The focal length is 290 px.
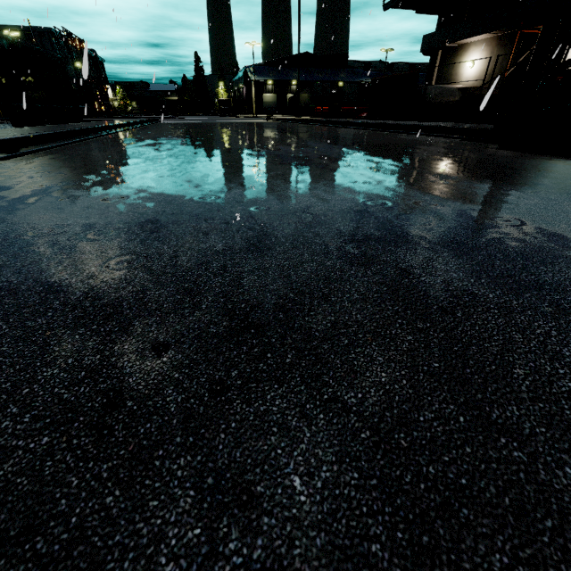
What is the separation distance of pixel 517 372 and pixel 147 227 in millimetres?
2134

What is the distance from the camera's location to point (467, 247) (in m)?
1.68

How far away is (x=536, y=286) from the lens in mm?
1303

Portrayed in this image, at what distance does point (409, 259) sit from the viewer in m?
1.56

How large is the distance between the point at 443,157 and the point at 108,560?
6088mm

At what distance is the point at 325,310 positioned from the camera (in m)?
1.16

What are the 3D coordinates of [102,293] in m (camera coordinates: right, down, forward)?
(-0.82, 0.04, 1.27)

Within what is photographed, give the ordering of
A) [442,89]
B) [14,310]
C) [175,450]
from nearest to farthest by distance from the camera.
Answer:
[175,450] < [14,310] < [442,89]

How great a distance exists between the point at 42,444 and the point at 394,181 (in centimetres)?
356

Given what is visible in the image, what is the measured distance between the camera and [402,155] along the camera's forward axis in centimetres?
523

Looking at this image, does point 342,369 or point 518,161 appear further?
point 518,161

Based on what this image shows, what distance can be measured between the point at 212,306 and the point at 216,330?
0.53ft

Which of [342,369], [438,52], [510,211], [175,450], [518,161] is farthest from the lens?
[438,52]

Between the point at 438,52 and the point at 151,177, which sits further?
the point at 438,52

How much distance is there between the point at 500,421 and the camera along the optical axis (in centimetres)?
74

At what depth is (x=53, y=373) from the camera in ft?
2.90

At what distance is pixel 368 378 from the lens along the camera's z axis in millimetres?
860

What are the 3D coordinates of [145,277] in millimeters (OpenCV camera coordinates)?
(-687, -42, 1404)

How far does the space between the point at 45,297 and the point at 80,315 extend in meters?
0.27

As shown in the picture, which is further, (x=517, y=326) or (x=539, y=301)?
(x=539, y=301)

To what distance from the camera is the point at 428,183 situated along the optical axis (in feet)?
10.5

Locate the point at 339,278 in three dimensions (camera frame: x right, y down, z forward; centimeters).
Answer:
(26, -3, 138)

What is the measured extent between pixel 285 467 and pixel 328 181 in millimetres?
3162
